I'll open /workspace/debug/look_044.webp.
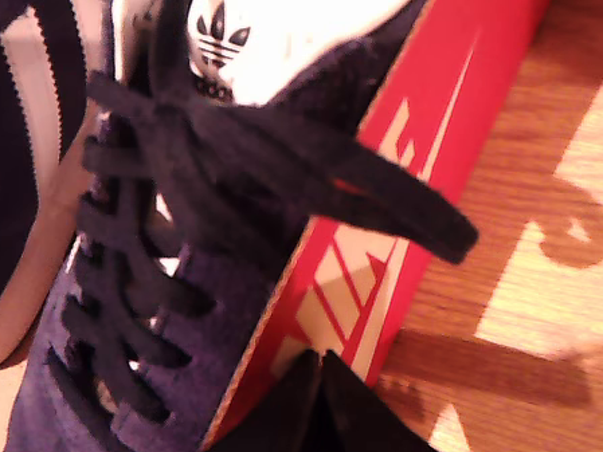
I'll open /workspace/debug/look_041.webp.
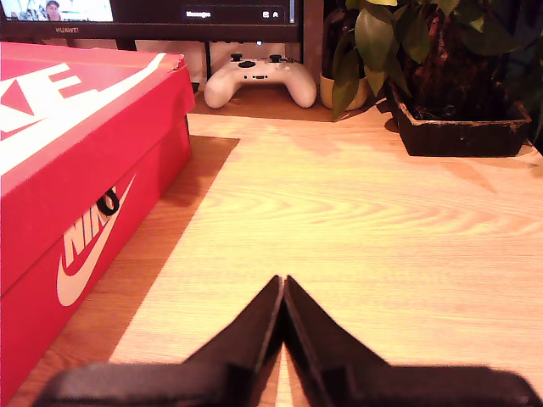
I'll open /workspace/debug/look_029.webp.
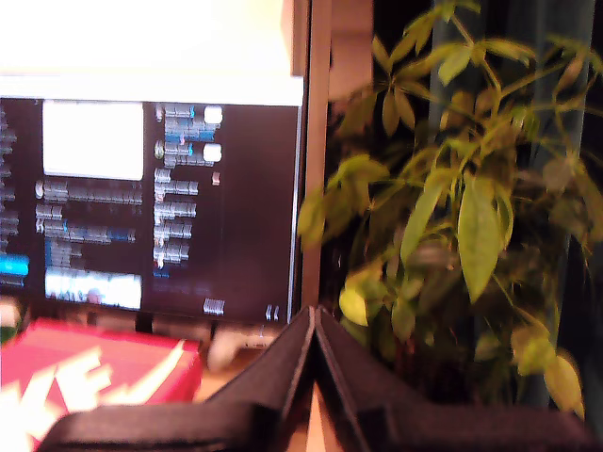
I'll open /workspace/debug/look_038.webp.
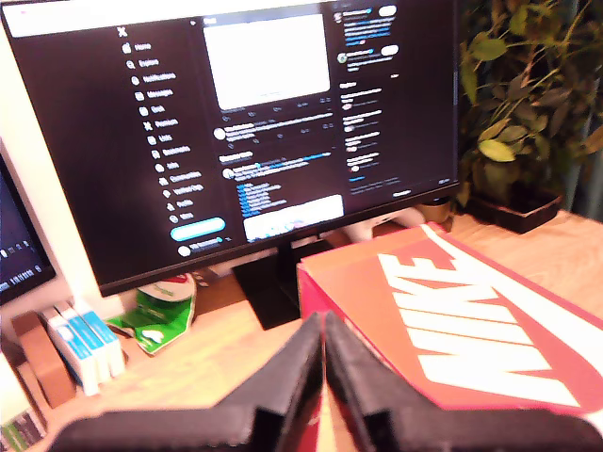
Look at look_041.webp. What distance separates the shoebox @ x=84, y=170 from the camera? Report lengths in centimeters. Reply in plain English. 25.1 centimetres from the camera.
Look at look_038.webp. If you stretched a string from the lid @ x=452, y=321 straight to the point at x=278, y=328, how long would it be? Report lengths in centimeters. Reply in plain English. My estimate is 26.6 centimetres.
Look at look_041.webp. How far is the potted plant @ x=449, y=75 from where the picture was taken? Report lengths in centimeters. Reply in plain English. It's 43.8 centimetres away.
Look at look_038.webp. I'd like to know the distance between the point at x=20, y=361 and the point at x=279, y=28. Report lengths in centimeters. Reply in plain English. approx 56.2 centimetres
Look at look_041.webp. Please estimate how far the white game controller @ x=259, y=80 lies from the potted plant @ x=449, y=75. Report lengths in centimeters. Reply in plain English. The distance is about 24.8 centimetres.
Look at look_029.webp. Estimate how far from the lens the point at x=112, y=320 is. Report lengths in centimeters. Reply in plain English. The depth is 63.0 centimetres.
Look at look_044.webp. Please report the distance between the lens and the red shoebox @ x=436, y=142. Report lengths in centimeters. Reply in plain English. Looks like 14.9 centimetres.
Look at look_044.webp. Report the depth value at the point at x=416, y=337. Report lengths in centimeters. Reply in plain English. Its depth is about 18.5 centimetres.
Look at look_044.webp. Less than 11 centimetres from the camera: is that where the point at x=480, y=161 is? no
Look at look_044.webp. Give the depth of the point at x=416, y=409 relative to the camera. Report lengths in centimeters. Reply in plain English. Approximately 17.9 centimetres.
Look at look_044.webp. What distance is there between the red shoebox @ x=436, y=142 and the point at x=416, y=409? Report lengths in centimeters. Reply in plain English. About 8.1 centimetres, straight-line.
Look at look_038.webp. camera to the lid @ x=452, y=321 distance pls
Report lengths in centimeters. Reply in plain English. Approximately 42.7 centimetres.
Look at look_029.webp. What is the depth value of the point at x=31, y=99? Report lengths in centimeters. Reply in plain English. I'd say 57.5 centimetres.
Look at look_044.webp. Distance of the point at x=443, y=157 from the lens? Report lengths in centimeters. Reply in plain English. Its depth is about 15.8 centimetres.
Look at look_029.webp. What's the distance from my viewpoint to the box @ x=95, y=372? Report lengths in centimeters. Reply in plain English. Roughly 45.6 centimetres from the viewpoint.
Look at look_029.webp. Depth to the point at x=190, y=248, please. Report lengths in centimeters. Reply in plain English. 56.1 centimetres, roughly.
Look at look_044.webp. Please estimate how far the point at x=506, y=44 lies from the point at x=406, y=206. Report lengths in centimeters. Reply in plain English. It's about 8.5 centimetres.
